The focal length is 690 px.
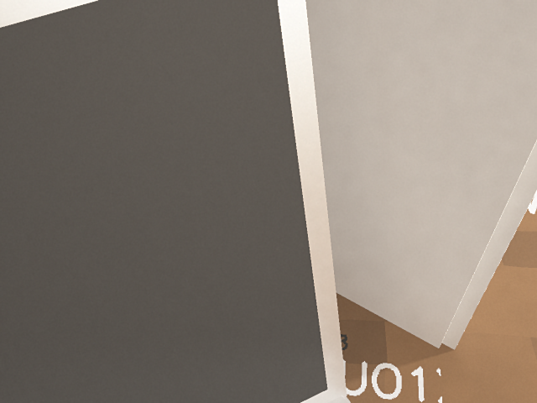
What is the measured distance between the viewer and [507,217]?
0.249 meters

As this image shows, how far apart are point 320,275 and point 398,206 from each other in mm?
43

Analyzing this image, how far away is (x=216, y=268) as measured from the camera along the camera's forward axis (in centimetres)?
23.6

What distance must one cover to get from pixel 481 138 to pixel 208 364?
0.417 ft

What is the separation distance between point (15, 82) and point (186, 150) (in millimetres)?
53

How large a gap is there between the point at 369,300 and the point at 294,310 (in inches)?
3.32

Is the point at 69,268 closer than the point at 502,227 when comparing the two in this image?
Yes

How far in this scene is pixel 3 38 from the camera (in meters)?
0.169

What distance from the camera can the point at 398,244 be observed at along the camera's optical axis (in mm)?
292

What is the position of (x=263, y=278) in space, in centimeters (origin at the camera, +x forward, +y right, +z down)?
(24.8, -0.2, 2.8)

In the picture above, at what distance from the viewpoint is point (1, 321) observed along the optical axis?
0.685 feet

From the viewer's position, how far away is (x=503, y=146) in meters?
0.223

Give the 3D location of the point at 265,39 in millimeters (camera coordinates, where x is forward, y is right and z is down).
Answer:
(201, -1, -47)

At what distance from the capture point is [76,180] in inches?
7.74

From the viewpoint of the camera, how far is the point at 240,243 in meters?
0.235

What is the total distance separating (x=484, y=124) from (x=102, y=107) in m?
0.119

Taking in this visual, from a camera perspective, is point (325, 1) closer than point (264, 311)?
Yes

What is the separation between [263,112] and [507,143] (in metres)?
0.079

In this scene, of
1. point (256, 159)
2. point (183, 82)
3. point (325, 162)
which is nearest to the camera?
point (183, 82)

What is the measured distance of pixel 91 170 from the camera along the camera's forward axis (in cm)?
19.7

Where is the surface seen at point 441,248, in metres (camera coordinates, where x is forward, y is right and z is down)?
(0.277, 0.070, 0.019)

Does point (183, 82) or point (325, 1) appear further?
point (325, 1)

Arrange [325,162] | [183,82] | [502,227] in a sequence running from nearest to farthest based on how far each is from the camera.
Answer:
[183,82], [502,227], [325,162]
